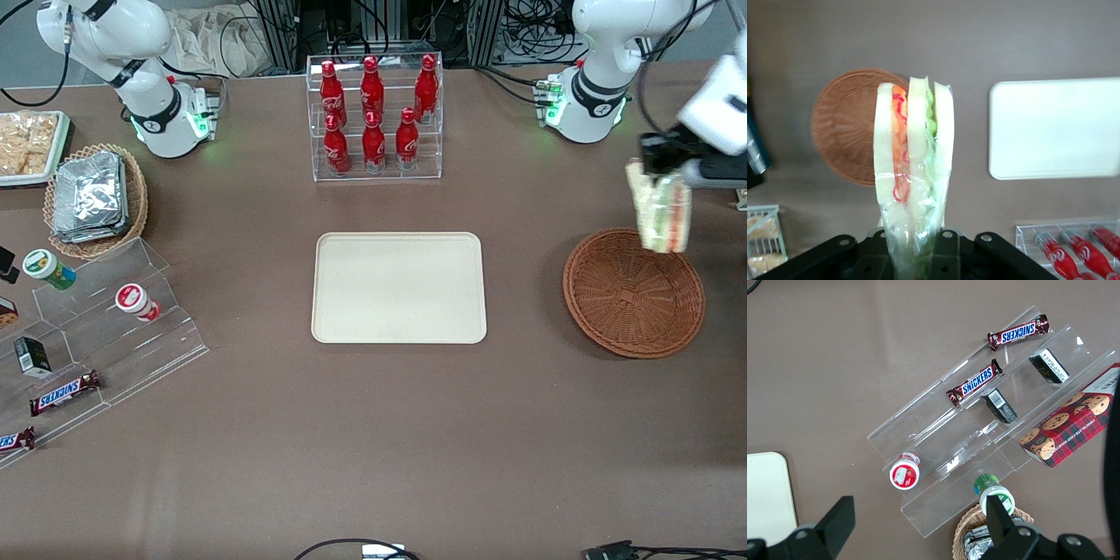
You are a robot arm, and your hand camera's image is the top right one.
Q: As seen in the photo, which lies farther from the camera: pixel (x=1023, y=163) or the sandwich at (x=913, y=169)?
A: Pixel (x=1023, y=163).
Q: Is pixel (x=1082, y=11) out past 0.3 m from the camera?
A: Yep.
